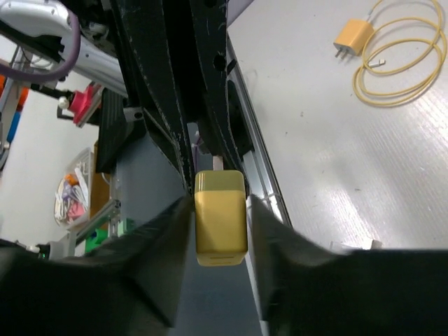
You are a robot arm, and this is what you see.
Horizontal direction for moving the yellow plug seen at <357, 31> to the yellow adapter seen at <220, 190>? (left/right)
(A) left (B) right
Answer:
(A)
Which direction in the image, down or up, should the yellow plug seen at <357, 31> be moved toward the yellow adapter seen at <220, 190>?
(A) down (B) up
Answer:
(A)
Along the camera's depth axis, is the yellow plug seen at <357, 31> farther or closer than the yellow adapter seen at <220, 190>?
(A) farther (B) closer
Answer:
(A)
